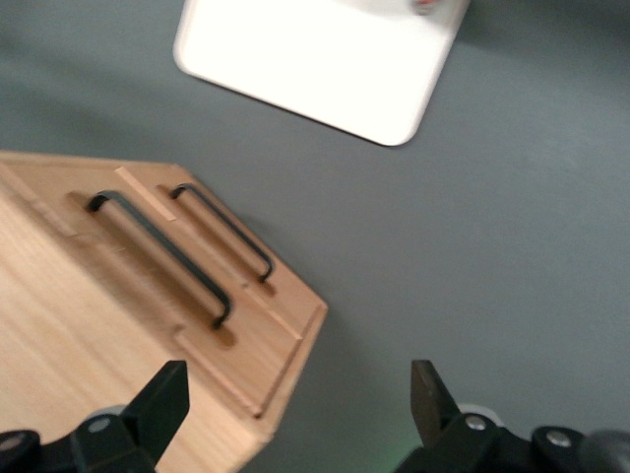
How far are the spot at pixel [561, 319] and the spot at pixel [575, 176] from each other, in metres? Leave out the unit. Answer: 0.21
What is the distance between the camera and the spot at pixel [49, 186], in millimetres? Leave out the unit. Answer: 344
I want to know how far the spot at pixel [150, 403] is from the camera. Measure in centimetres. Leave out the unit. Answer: 11
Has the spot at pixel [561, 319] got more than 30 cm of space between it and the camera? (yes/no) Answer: Yes
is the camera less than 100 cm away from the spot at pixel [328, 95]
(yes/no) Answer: Yes
